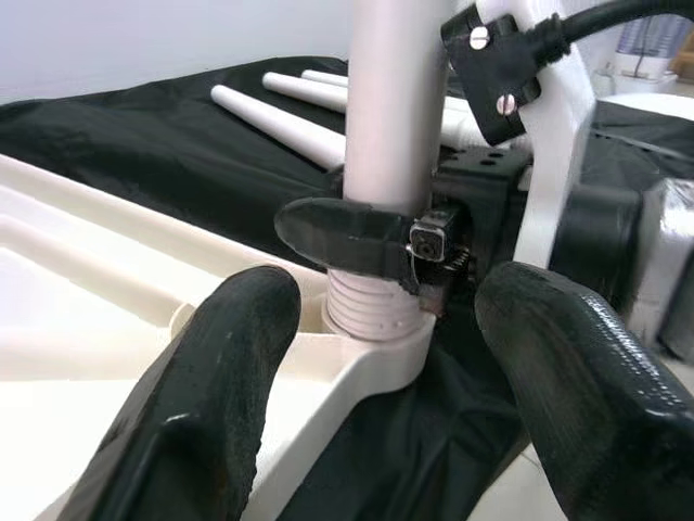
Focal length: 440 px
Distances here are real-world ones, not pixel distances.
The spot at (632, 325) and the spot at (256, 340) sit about 107 millimetres from each other.
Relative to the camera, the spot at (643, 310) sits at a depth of 121 millimetres.
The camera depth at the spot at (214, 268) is 258 millimetres.
